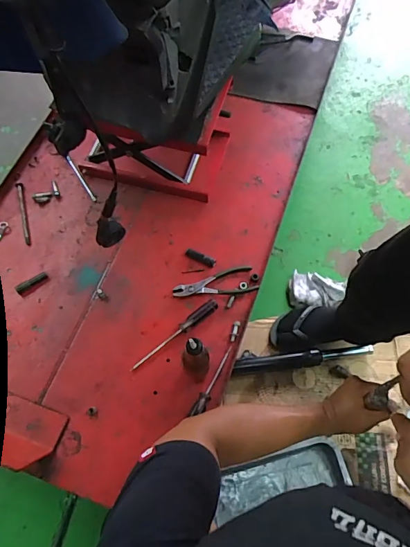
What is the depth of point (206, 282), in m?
0.992
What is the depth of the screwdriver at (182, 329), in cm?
94.8
